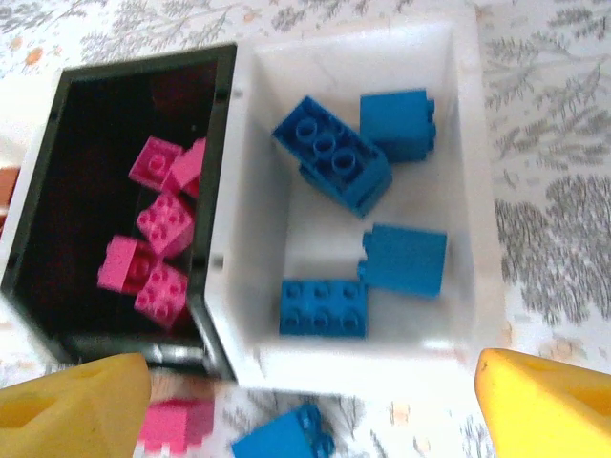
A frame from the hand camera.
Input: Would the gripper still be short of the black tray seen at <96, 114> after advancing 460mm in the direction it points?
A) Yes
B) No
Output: B
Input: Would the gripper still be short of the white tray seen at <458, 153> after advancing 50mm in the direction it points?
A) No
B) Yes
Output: B
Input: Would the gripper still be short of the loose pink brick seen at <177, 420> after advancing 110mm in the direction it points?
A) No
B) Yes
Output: A
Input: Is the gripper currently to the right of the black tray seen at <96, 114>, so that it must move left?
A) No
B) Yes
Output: B
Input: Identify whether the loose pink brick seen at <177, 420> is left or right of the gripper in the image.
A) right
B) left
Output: B
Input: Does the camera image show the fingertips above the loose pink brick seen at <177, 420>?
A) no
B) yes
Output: B
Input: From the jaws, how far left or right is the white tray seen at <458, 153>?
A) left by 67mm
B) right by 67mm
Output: B
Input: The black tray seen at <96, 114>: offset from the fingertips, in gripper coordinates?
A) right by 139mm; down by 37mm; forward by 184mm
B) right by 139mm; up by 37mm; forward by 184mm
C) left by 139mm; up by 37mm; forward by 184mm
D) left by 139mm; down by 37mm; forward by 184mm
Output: C
